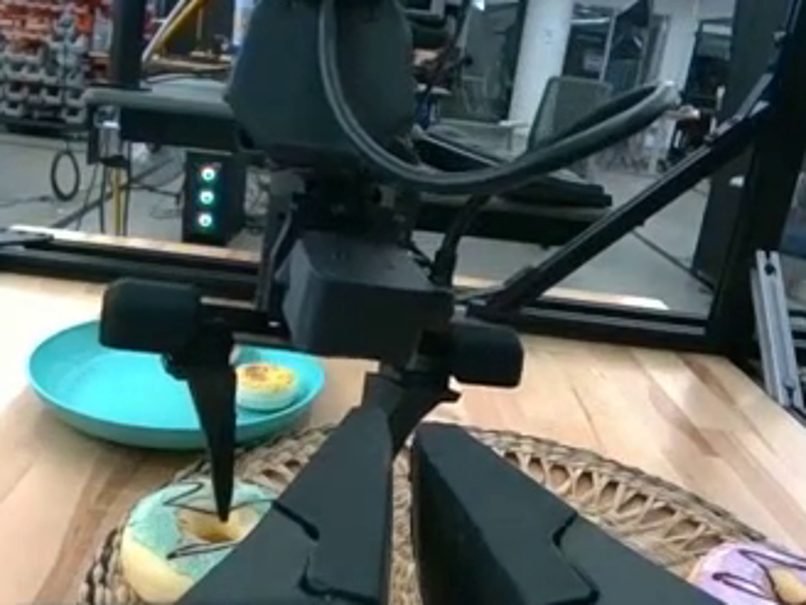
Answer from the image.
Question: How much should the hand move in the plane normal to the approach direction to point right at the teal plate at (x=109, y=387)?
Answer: Left 13.8 centimetres / down 13.8 centimetres.

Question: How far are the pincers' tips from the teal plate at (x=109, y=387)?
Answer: Approximately 36.2 centimetres.

